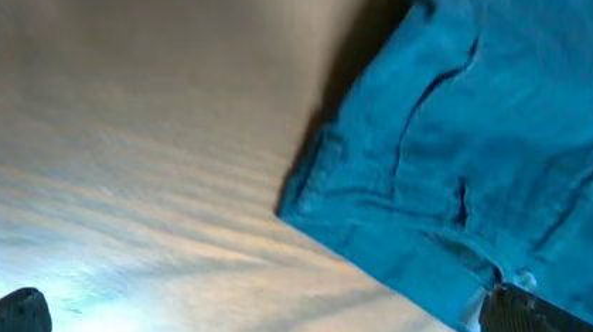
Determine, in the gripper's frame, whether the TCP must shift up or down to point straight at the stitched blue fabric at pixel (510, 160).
Go down.
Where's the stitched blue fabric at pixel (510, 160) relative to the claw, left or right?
Right, judging by the image.
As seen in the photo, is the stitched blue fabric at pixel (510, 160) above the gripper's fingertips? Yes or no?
Yes.
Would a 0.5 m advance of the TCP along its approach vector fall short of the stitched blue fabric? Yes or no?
no
